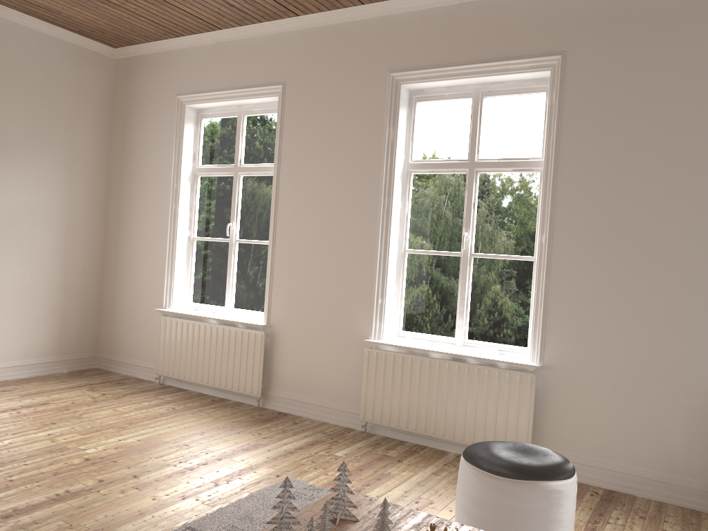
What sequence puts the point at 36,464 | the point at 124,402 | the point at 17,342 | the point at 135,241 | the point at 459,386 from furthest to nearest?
the point at 135,241
the point at 17,342
the point at 124,402
the point at 459,386
the point at 36,464

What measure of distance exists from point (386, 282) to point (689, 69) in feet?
7.48

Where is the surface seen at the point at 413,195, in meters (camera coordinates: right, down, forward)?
(0.44, -0.52, 4.54)

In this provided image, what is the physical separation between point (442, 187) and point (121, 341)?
3.44 meters

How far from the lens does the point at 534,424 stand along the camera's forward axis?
3841 millimetres

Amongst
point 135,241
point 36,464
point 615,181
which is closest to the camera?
point 36,464

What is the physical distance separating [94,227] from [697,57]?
5127 millimetres

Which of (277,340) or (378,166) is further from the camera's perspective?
(277,340)

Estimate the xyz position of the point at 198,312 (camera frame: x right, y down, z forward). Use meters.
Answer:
(-1.38, 0.42, 5.42)

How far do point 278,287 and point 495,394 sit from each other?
1.92 meters

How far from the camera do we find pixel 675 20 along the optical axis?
11.5 feet

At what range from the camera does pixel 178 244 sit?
556 centimetres

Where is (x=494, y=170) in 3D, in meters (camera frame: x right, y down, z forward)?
(0.96, -0.65, 4.21)

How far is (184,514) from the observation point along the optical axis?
2.86m

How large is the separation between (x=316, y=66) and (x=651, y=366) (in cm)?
317

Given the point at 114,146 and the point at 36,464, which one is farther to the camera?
the point at 114,146

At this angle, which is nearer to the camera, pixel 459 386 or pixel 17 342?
pixel 459 386

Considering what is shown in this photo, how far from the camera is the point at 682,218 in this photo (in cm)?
345

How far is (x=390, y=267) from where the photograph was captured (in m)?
4.46

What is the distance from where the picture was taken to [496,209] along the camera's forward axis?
13.8 feet

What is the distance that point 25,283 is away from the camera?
17.6 feet

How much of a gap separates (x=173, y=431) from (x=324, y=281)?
1.51 meters

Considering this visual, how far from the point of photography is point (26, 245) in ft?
17.5
